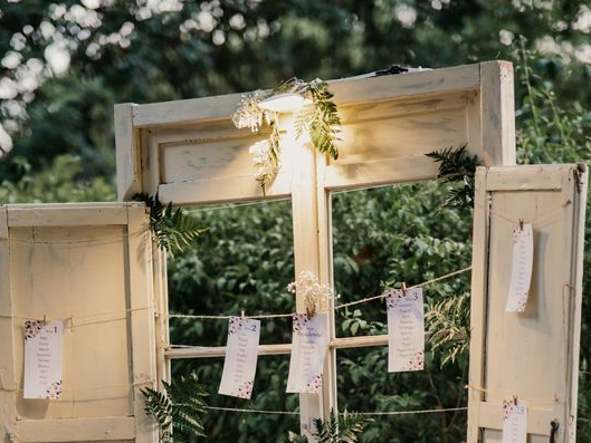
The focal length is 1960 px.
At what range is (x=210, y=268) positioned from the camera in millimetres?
8481

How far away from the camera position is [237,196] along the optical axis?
599cm

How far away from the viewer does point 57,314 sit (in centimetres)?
612

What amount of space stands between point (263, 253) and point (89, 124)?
708cm

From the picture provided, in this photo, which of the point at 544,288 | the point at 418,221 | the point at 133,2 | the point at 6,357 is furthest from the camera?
the point at 133,2

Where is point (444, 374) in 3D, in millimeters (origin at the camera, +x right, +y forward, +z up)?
(571, 7517, -588)

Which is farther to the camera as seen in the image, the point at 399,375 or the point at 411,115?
the point at 399,375

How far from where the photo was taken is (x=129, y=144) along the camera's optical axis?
20.3 feet

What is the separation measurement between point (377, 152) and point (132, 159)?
0.90 metres

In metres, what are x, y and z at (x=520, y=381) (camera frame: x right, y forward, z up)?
(0.59, 5.11, -0.42)

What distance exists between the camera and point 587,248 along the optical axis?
6871 millimetres

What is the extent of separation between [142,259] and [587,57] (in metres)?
6.40

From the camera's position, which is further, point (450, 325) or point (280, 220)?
point (280, 220)

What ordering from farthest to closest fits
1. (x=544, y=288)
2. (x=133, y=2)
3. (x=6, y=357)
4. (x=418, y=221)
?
(x=133, y=2)
(x=418, y=221)
(x=6, y=357)
(x=544, y=288)

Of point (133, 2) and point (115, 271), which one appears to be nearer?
point (115, 271)

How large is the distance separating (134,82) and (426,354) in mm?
6024

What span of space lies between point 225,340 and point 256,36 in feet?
18.0

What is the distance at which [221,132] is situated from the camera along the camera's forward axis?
6071 millimetres

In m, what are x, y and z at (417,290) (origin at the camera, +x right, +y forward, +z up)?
(0.35, 5.55, -0.20)

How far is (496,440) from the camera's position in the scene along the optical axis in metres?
5.20

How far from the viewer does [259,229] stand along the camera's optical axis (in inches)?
333

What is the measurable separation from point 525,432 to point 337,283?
2.83 metres

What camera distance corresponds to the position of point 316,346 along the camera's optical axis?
570cm
